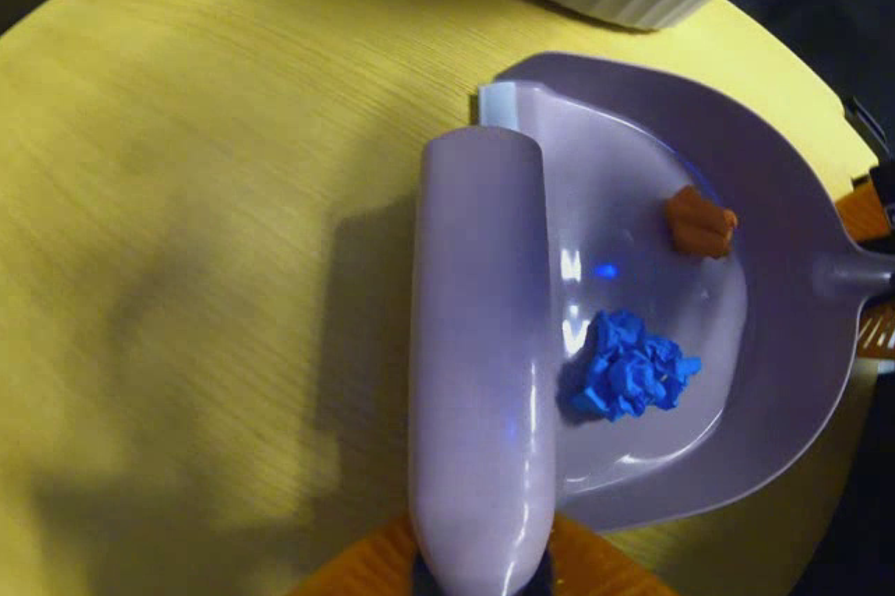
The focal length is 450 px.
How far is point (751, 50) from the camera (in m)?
0.302
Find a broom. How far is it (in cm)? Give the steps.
Location: (482, 342)
Opposite edges: (409, 468), (555, 468)
Size in the image = 555 - 409 = 146 px
Physical size ~ 3.6 cm
Depth = focal length * physical size / size in the image = 450 * 3.6 / 146 = 11.1 cm
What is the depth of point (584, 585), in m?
0.087
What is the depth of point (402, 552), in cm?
10.4
